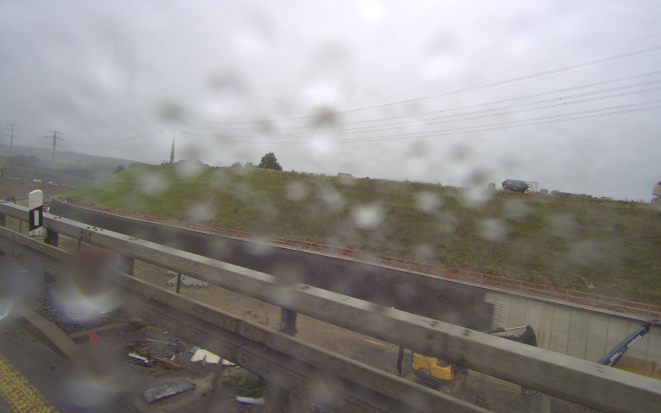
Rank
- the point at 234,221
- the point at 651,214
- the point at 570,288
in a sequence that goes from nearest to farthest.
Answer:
the point at 570,288 < the point at 651,214 < the point at 234,221

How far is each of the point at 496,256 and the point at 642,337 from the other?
1402 cm

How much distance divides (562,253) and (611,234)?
6254 millimetres

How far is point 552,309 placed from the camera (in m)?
31.3

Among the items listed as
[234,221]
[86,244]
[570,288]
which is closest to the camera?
[86,244]

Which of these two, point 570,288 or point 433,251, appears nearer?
point 570,288

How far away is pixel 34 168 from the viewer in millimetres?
4178

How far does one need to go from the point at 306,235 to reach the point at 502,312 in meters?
29.4

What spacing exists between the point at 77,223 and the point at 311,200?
5945 cm

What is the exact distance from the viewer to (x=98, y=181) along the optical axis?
178 inches

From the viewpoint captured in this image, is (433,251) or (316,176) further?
(316,176)

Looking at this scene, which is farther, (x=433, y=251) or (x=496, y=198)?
(x=496, y=198)

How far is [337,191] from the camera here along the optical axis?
63.9 meters

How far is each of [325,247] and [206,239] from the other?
24.7 metres

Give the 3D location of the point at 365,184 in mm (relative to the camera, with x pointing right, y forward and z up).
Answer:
(6637, 67435, 5937)

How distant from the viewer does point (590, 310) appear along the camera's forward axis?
29.9m

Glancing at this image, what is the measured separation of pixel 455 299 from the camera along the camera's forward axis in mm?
35588

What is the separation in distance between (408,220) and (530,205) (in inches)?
633

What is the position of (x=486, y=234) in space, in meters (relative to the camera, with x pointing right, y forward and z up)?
(19.35, 42.48, -2.22)

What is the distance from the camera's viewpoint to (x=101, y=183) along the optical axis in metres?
4.56

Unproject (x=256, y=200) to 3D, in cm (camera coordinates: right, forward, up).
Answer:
(-1569, 7105, 305)

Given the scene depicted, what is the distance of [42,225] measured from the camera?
4235 mm

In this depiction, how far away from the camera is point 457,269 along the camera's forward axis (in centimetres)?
3582
